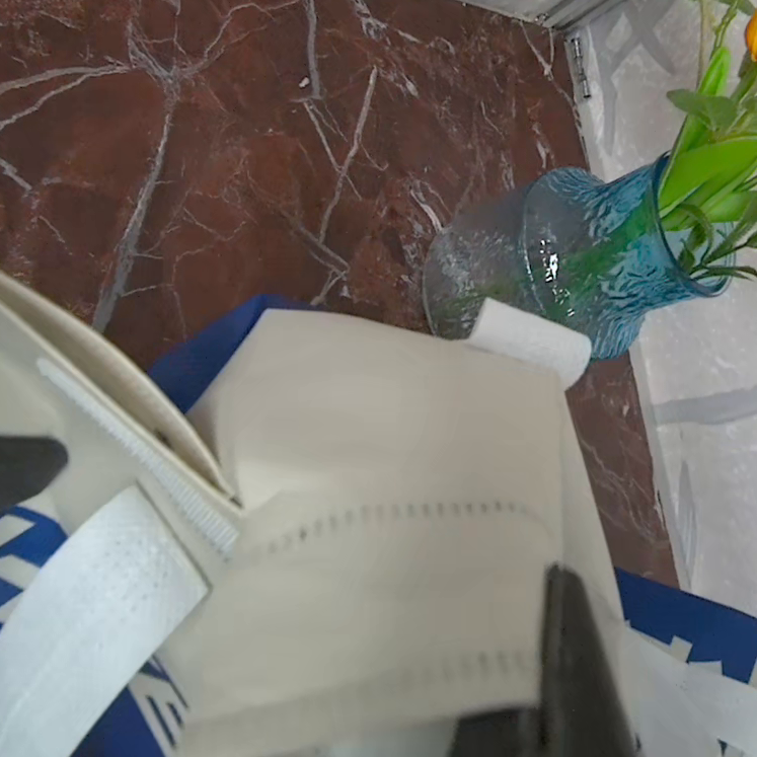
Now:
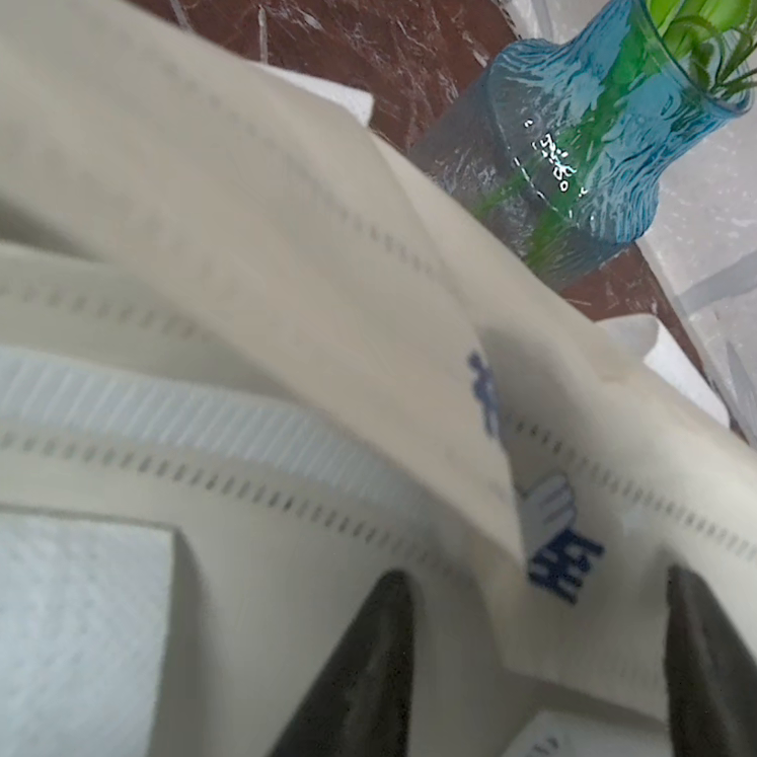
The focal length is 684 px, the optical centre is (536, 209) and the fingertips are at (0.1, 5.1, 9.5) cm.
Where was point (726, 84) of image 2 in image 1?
[708, 267]
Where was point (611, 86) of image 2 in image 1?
[620, 236]
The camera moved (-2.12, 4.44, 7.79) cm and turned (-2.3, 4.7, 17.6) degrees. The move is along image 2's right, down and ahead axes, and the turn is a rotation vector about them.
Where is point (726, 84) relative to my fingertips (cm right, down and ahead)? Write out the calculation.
Same point in image 1: (708, 267)
Lens distortion: small, but non-square pixels can throw off triangulation
Depth by eye ≈ 32.6 cm
Right of the camera ≈ 9.1 cm
Down from the camera ≈ -5.6 cm
Offset = (right, down, depth) − fingertips = (9.1, -5.6, 32.6) − (0.1, 5.1, 9.5) = (9.0, -10.7, 23.1) cm
Is that point where the fingertips would close? no
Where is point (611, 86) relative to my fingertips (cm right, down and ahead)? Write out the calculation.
Same point in image 1: (620, 236)
Lens distortion: small, but non-square pixels can throw off triangulation
Depth by eye ≈ 33.5 cm
Right of the camera ≈ 3.7 cm
Down from the camera ≈ -5.6 cm
Offset = (right, down, depth) − fingertips = (3.7, -5.6, 33.5) − (0.1, 5.1, 9.5) = (3.6, -10.7, 24.0) cm
Is that point where the fingertips would close? no
